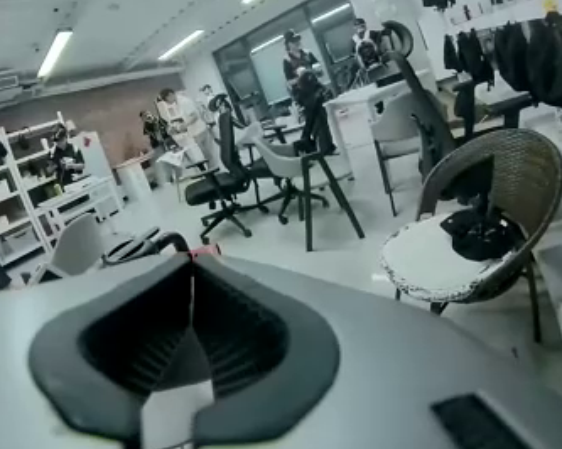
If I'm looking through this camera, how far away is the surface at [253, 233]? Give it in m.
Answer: roughly 2.2 m
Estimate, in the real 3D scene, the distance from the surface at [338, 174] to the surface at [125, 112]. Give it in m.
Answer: roughly 4.5 m
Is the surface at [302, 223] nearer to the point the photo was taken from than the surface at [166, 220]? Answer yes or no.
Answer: yes
